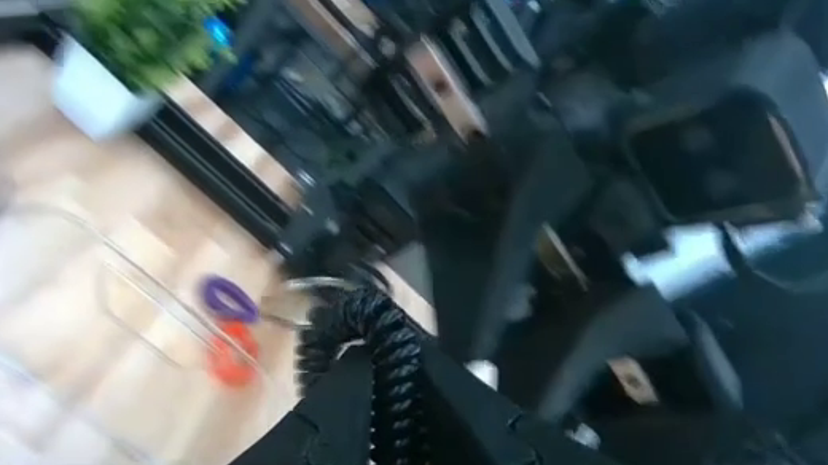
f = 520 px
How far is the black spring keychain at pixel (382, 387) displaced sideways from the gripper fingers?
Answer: 4 millimetres to the left
